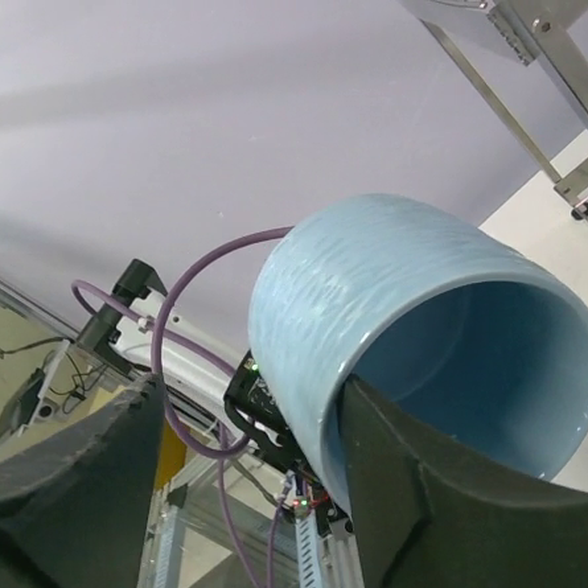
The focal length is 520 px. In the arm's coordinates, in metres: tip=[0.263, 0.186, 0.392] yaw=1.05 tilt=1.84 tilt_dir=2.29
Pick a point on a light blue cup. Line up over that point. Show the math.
Light blue cup: at (383, 290)
Where the gripper would land: (293, 413)
Error right in the picture ≈ 0.045 m
Error up in the picture ≈ -0.002 m
Picture right, in the arm's axes = (cos(yaw), sin(yaw)) = (cos(1.05), sin(1.05)) = (0.498, 0.867)
Picture up, in the arm's axes = (-sin(yaw), cos(yaw)) = (-0.867, 0.498)
Move = error right × picture right + error up × picture up = 0.045 × (0.498, 0.867) + (-0.002) × (-0.867, 0.498) = (0.024, 0.038) m
Goal = tip + move = (0.263, 0.186) + (0.024, 0.038) = (0.287, 0.224) m
Length of the move = √(0.024² + 0.038²) = 0.045 m
Lined up before the move (within 0.02 m)? 0.045 ≥ 0.02, so no
